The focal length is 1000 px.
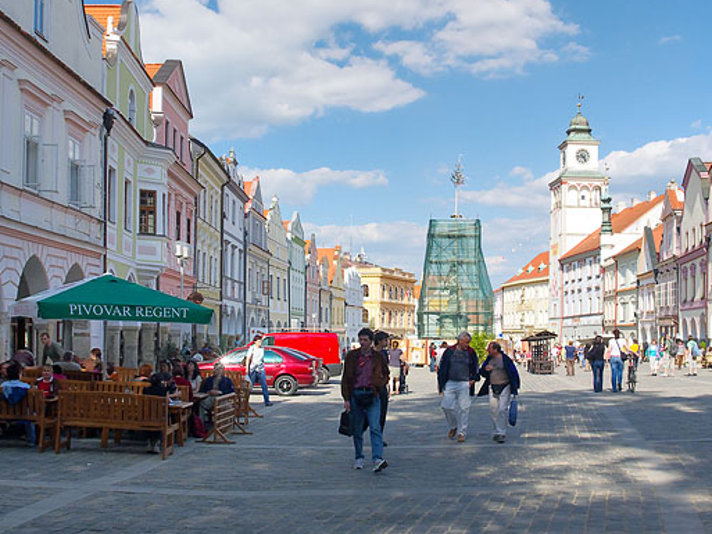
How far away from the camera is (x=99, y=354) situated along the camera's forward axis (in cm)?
2150

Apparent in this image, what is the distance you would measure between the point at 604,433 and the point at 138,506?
9595 mm

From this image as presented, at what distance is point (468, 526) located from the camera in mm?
8757

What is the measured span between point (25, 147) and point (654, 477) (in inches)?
664

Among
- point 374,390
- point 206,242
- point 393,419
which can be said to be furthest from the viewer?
point 206,242

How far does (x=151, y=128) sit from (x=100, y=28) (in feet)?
27.5

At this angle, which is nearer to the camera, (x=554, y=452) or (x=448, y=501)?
(x=448, y=501)

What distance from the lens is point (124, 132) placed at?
3198 cm

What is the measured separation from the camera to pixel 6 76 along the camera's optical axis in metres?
21.4

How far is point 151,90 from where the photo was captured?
3775cm

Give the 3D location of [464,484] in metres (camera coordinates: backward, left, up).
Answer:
(-11.22, -1.20, -2.41)

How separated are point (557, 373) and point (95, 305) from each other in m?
43.1

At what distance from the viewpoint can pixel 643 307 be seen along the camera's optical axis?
7922 cm

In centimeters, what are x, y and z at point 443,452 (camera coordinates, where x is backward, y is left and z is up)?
(-1433, -124, -263)

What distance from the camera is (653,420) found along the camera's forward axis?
19.2m

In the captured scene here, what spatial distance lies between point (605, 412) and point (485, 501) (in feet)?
40.2

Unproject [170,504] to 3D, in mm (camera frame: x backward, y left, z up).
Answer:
(-9887, 1806, -2300)

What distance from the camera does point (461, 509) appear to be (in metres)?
9.62

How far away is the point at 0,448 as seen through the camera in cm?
1387

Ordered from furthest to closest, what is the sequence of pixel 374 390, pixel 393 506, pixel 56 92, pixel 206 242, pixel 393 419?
pixel 206 242 → pixel 56 92 → pixel 393 419 → pixel 374 390 → pixel 393 506

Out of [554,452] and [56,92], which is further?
[56,92]

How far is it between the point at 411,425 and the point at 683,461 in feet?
22.7
